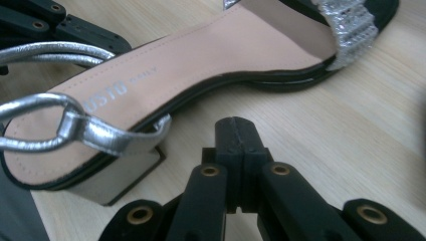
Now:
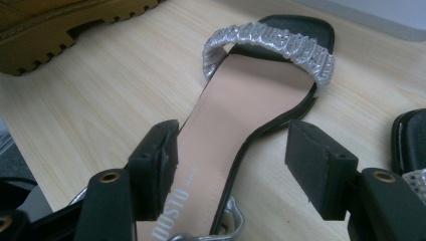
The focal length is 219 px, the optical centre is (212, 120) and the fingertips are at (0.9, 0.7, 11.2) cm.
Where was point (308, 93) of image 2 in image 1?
[322, 63]
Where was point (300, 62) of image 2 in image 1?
[328, 14]
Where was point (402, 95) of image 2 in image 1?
out of view
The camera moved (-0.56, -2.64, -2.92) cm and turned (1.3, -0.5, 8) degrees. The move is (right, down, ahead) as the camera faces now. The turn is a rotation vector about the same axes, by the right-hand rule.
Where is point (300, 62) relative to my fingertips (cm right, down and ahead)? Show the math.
Same point in image 1: (328, 14)
Lens distortion: small
Corrected for the turn = (328, 14) rotated by (-1.3, 0.5, -8) degrees = (314, 5)
Disparity in y = 5 - 62 = -57 px
Pixels from centre = 5 - 120 = -115 px
Depth = (focal length * move down - pixels from centre * move ahead) / disparity = (219 * (-2.64) - (-115) * (-2.92)) / (-57) = (-578.16 - 335.8) / (-57) = -913.96 / (-57) = 16.0 cm
Right of the camera = (x - centre x) * depth / focal length = (300 - 212) * 16.0 / 219 = 6.4 cm
Down from the camera = (y - centre y) * depth / focal length = (62 - 120) * 16.0 / 219 = -4.2 cm
Offset = (right, down, depth) - fingertips = (6.4, -4.2, 16.0) - (0.9, 0.7, 11.2) = (5.5, -4.9, 4.8) cm
Between the fingers? no
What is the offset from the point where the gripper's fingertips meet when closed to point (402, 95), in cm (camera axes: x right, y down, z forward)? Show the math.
Same point in image 1: out of view, so can't triangulate
Depth by eye ~ 16.4 cm
Right of the camera ~ 14.4 cm
Down from the camera ~ -1.9 cm
Offset = (right, down, depth) - fingertips = (14.4, -1.9, 16.4) - (0.9, 0.7, 11.2) = (13.5, -2.6, 5.2) cm
Between the fingers? no
